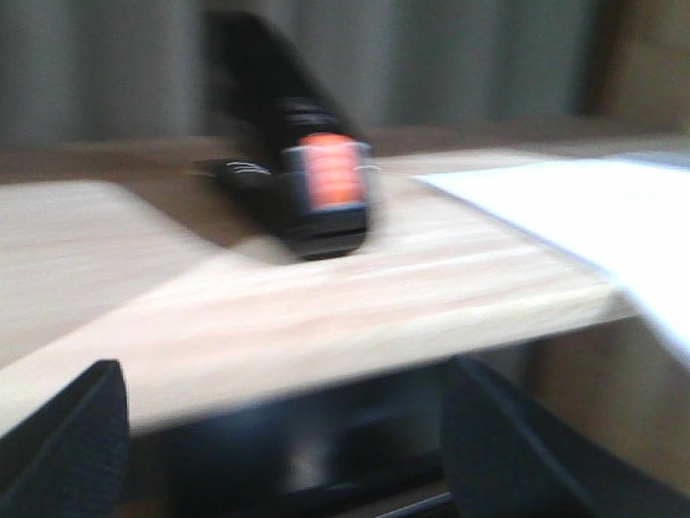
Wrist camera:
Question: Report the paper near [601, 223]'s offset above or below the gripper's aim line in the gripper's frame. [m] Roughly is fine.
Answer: 0.04 m down

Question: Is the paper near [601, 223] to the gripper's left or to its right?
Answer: Right

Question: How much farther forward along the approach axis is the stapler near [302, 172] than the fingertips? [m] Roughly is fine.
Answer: Approx. 0.14 m

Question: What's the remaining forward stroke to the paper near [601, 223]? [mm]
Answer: Approx. 205 mm

